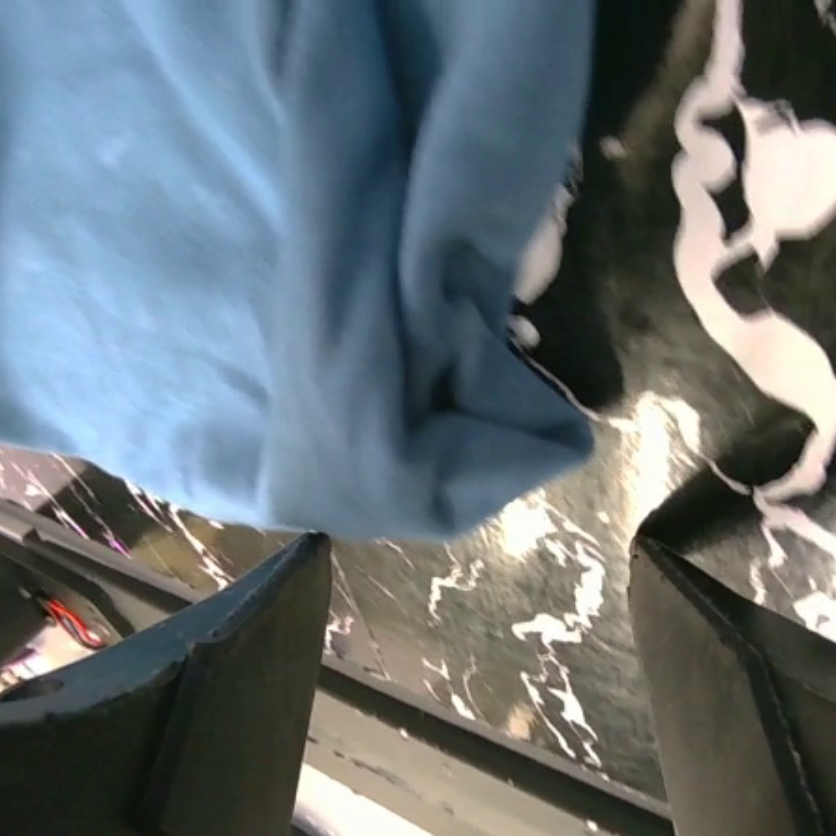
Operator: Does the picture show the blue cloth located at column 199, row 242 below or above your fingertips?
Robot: above
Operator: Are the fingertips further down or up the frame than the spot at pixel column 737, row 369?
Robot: down
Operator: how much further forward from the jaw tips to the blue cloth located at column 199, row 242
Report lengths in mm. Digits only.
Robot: 26
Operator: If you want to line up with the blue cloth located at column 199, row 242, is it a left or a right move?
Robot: left
